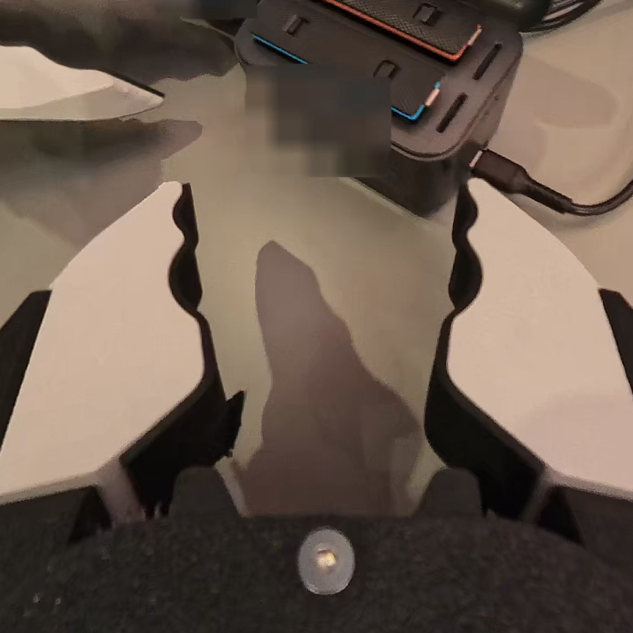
**Question:** distance camera the spot at <251, 258>
In cm, please. Reply in plain English.
**Answer:** In this image, the depth of the spot at <251, 258> is roughly 18 centimetres.

**Question:** Is the distance from the camera to the spot at <422, 43> smaller than the distance from the camera to the spot at <619, 411>?
**Answer:** No

**Question:** If you stretched a string from the spot at <204, 226> straight to the spot at <545, 318>, how long would it be? In cm, please. Reply in plain English.
**Answer:** Going straight from the spot at <204, 226> to the spot at <545, 318> covers 13 centimetres.

**Question:** What is the distance between the spot at <303, 412> and the spot at <422, 43>, measured point to point? In cm, please. Reply in plain English.
**Answer:** The actual distance between the spot at <303, 412> and the spot at <422, 43> is close to 12 centimetres.

**Question:** Relative to the camera, is the spot at <204, 226> nearer than the spot at <545, 318>?
**Answer:** No

**Question:** What is the true 3D distance from the spot at <251, 258> to the spot at <619, 411>? In cm, please. Reply in plain English.
**Answer:** In the real scene, the spot at <251, 258> and the spot at <619, 411> are separated by 13 centimetres, point to point.

